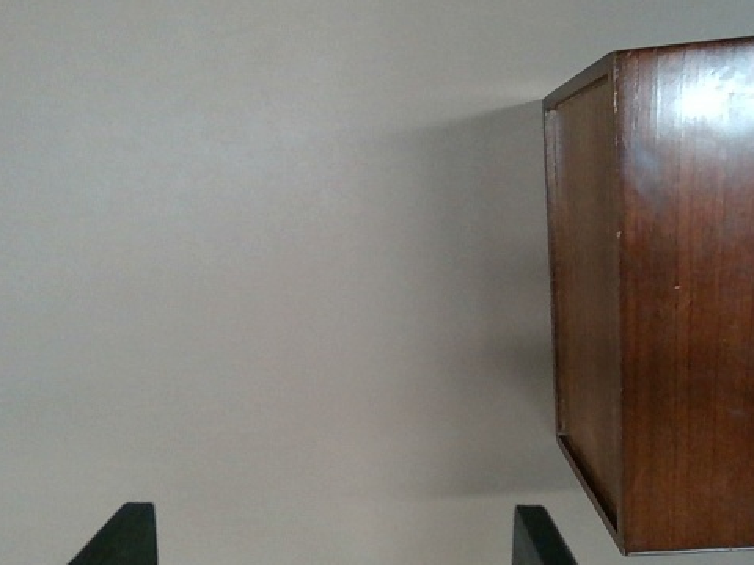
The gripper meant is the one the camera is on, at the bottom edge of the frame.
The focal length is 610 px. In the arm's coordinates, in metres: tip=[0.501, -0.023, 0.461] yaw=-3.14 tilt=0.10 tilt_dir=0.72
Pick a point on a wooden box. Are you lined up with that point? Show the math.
Wooden box: pixel (707, 164)
Where the gripper would land: (395, 300)
Gap right in the image ≈ 0.204 m
Gap up in the image ≈ 0.116 m
Image right, in the arm's axes = (cos(yaw), sin(yaw)) = (cos(-3.14), sin(-3.14)) = (-1.000, -0.002)
Image up, in the arm's axes = (-sin(yaw), cos(yaw)) = (0.002, -1.000)
Move = gap right × image right + gap up × image up = 0.204 × (-1.000, -0.002) + 0.116 × (0.002, -1.000) = (-0.204, -0.116) m
Target = tip + move = (0.501, -0.023) + (-0.204, -0.116) = (0.297, -0.139) m
Length of the move = √((-0.204)² + (-0.116)²) = 0.235 m
Lined up (within 0.02 m)? 0.235 ≥ 0.02, so no
